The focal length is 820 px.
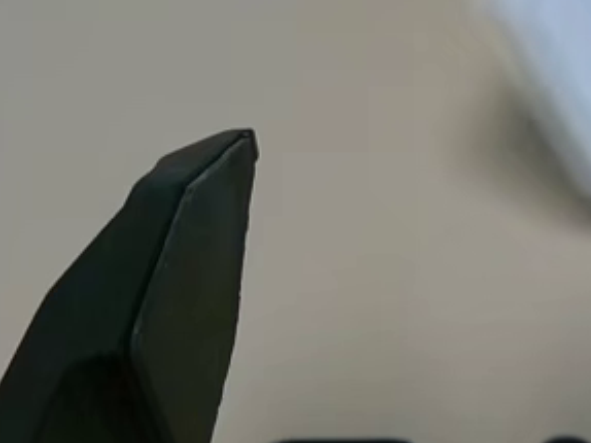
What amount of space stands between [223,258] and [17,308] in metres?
0.174

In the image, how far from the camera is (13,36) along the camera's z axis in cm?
36.1

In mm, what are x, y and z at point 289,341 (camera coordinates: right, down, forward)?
(-1, 33, 236)

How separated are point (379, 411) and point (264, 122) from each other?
11.6 centimetres

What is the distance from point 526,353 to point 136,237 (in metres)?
0.144

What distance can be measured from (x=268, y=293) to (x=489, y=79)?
105 millimetres

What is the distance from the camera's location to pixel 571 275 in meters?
0.223

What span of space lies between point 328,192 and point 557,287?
0.079 metres

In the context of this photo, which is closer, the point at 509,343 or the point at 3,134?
the point at 509,343

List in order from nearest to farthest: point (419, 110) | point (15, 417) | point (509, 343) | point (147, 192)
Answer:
point (15, 417)
point (147, 192)
point (509, 343)
point (419, 110)

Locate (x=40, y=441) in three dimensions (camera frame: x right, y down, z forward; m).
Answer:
(-0.022, 0.019, 0.077)

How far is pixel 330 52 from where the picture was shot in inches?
11.91

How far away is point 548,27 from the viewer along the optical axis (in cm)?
19.6

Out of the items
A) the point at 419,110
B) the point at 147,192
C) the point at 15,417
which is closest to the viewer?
the point at 15,417

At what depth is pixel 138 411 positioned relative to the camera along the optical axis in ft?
0.290

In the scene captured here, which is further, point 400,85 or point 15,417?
point 400,85

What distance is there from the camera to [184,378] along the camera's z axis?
9.7cm

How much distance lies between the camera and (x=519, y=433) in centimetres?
20.2

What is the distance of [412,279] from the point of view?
0.237m

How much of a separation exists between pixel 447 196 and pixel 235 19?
12.9 cm

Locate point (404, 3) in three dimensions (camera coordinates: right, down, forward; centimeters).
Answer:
(4.2, -8.5, 30.9)

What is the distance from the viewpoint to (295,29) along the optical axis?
1.037ft

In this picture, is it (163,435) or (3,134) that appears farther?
(3,134)
